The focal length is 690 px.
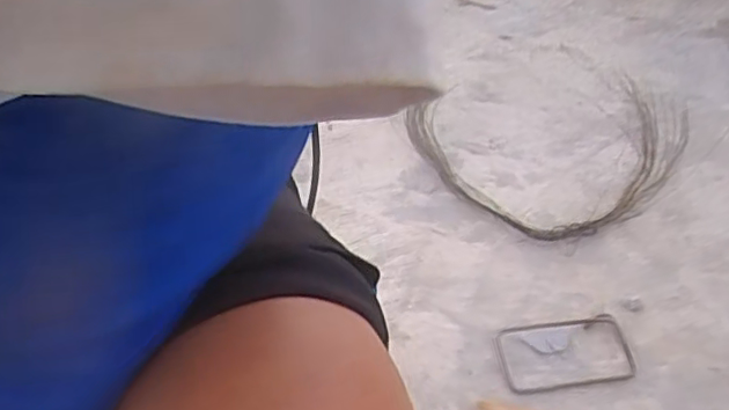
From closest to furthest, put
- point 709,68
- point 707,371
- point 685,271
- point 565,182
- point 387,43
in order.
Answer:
point 387,43 → point 707,371 → point 685,271 → point 565,182 → point 709,68

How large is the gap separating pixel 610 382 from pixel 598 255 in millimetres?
200

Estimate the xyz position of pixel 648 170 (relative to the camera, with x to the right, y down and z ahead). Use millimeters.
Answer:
(467, -56, 1135)

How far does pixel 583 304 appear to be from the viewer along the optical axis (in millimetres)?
933

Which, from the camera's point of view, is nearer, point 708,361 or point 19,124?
point 19,124

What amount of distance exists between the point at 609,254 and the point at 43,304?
2.974 ft

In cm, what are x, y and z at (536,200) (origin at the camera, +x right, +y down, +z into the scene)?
(26.8, -0.6, 107.7)

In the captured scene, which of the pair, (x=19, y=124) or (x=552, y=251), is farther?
(x=552, y=251)

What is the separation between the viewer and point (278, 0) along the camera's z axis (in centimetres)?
11.7

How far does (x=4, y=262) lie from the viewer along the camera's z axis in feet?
0.707

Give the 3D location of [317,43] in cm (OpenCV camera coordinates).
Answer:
(-0.8, -2.8, 11.8)

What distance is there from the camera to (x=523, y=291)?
3.039 feet

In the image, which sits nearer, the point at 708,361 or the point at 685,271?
the point at 708,361

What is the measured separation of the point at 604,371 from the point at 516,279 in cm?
16.2

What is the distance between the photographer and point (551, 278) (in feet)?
3.101

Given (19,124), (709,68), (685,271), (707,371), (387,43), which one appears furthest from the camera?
(709,68)

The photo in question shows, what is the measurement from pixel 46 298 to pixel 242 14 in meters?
0.145

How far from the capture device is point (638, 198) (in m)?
1.072

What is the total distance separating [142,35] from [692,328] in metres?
0.935

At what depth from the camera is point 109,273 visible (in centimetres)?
22.9

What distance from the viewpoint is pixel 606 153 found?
117.2 centimetres

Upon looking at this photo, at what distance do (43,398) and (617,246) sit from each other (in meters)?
0.926

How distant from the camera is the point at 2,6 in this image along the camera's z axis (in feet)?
0.420
